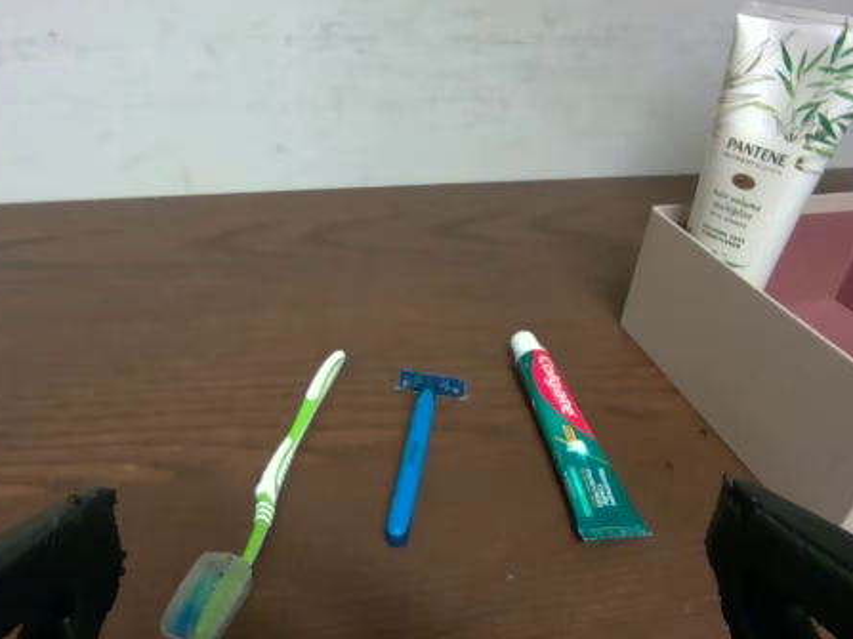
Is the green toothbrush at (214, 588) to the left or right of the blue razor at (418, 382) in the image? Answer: left
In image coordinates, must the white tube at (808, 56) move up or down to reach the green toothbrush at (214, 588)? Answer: down
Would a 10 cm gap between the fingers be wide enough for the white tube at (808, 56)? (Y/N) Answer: Y
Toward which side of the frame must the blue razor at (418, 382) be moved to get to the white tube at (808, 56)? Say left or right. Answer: right
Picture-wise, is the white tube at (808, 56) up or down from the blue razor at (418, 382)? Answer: up
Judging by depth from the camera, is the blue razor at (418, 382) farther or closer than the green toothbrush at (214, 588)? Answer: farther
